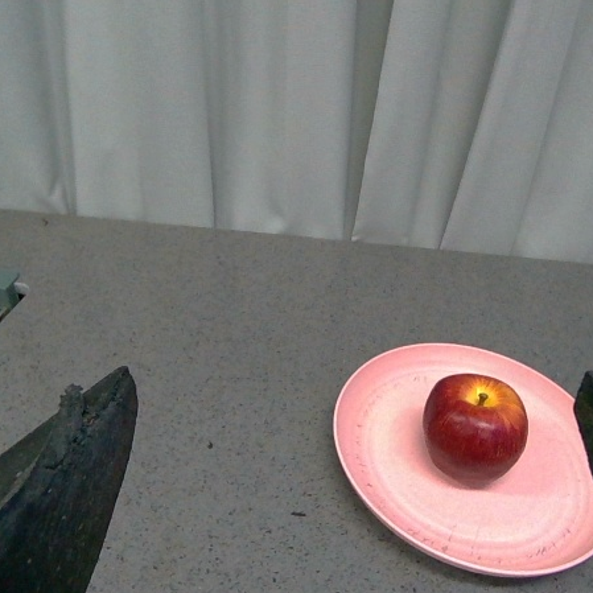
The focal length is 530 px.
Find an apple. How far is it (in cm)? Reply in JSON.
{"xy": [476, 414], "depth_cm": 38.7}
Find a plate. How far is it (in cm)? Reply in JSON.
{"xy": [534, 523], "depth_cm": 39.3}
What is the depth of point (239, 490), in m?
0.410
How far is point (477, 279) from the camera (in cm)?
69.8
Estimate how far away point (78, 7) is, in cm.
63.3
